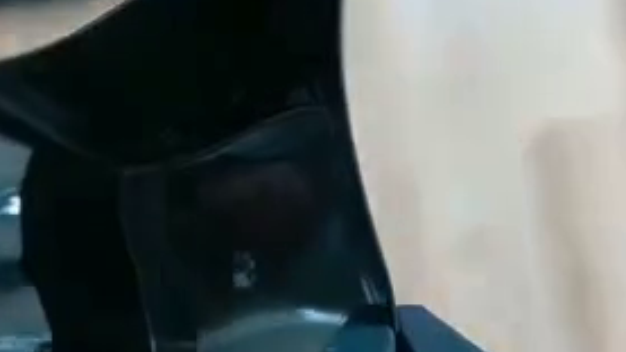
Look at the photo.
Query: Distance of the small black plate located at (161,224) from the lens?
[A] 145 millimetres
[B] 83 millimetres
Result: A
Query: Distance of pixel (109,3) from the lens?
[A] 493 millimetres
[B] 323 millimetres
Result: B
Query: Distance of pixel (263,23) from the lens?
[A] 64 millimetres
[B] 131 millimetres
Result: B
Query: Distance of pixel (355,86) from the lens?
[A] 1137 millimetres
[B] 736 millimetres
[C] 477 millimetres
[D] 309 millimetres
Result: D
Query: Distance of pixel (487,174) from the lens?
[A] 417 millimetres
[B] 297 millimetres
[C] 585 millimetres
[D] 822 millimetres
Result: B
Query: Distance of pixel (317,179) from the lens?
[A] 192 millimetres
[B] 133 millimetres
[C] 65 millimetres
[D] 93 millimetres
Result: B
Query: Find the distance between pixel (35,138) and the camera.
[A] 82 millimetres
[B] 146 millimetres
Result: B
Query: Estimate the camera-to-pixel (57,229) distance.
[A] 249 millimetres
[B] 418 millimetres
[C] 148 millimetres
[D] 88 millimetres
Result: C
